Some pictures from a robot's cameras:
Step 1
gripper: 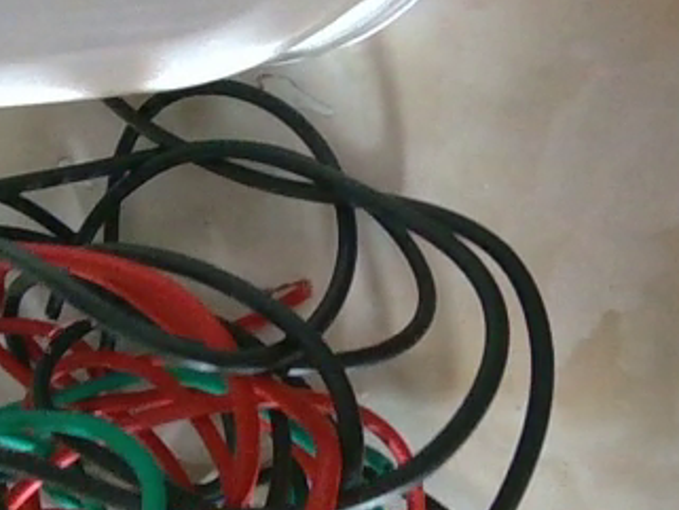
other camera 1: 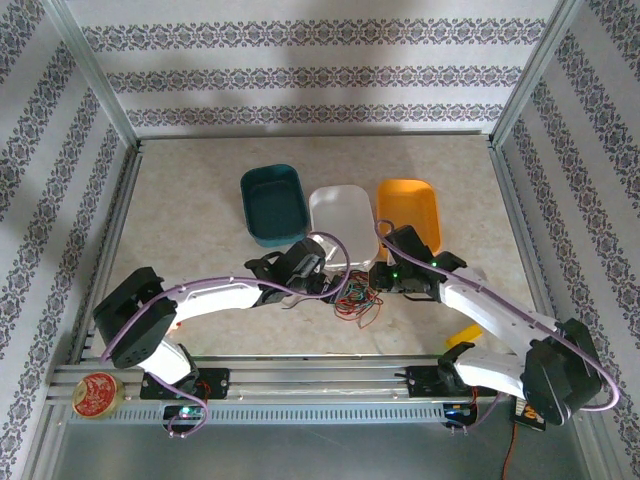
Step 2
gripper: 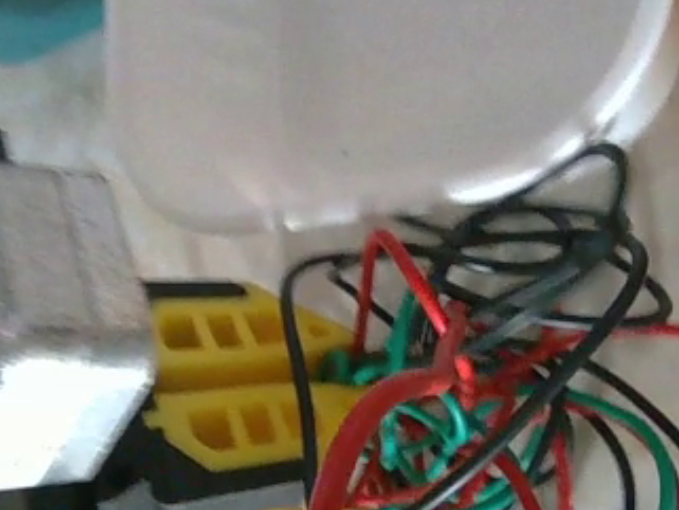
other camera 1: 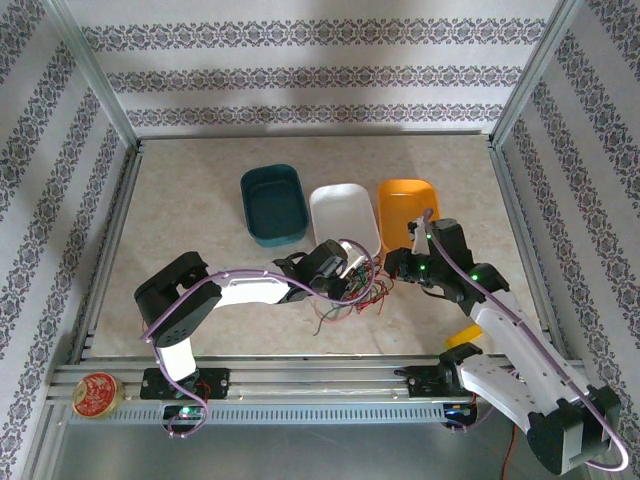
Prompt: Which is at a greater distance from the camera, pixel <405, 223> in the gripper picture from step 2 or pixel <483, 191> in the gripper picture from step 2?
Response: pixel <405, 223> in the gripper picture from step 2

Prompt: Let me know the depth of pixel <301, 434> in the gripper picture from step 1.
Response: 156 millimetres

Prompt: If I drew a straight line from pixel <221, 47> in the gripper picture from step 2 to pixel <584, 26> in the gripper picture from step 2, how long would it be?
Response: 126 millimetres

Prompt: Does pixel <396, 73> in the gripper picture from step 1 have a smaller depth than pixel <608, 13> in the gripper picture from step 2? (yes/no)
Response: yes

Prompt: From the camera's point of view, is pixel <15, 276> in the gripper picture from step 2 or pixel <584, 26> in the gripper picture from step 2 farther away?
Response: pixel <584, 26> in the gripper picture from step 2

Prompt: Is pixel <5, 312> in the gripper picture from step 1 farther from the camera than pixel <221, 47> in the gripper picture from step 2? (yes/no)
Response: no

